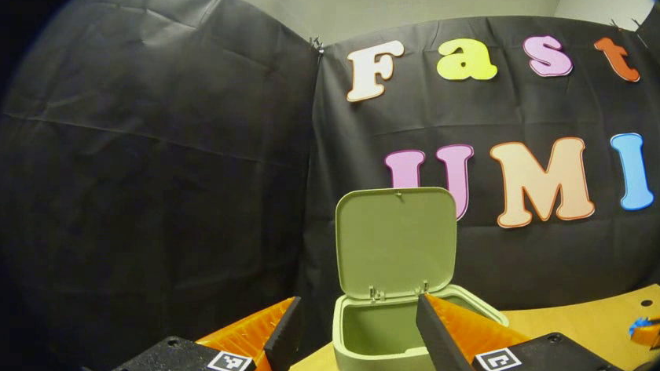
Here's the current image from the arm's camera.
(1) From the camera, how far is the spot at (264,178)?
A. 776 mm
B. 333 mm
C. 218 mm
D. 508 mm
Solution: A. 776 mm
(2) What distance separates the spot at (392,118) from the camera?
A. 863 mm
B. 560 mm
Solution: A. 863 mm
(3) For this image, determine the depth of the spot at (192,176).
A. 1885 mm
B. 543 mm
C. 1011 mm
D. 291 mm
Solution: B. 543 mm
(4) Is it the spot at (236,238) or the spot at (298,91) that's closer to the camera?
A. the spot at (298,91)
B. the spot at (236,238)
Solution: B. the spot at (236,238)
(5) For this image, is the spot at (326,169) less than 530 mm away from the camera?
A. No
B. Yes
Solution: A. No
